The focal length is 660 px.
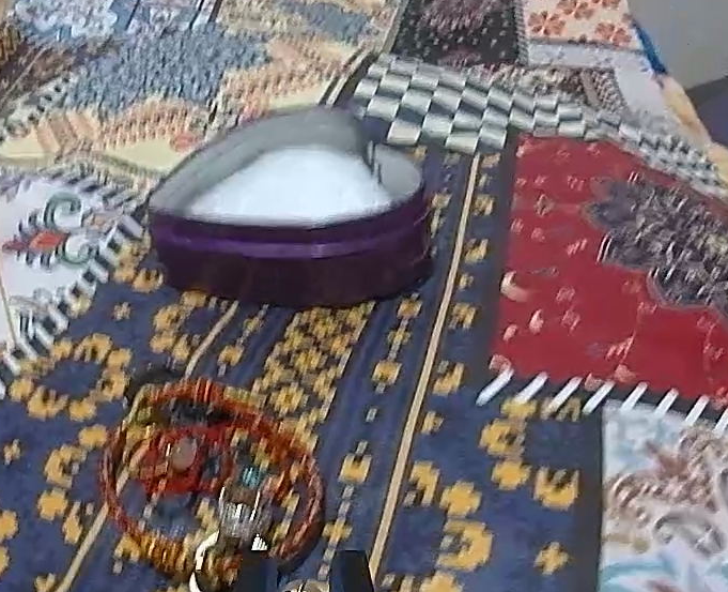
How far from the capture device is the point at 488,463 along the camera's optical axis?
6.42 inches

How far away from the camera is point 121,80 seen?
0.369 meters

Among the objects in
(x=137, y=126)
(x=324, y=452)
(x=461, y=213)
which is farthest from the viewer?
(x=137, y=126)

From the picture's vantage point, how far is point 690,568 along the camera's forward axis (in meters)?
0.133

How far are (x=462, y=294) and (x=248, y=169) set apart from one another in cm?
10.4

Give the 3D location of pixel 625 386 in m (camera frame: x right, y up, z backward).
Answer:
(0.078, -0.024, -0.184)

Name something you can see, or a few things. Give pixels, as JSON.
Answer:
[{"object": "open heart-shaped purple tin", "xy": [290, 216]}]

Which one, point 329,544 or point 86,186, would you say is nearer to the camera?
point 329,544

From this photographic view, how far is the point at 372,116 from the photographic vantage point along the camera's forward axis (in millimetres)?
333

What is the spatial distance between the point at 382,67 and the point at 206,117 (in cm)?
10.9

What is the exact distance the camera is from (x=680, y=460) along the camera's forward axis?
0.523 ft

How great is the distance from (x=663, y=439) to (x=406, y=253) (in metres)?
0.103

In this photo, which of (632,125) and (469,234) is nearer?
(469,234)

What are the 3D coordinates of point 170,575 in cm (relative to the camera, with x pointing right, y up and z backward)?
(-4.6, -6.6, -14.2)

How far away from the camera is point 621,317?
0.693 ft

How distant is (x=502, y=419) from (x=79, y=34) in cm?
59.3

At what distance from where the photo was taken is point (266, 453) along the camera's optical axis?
17.0cm

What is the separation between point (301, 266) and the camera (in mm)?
216
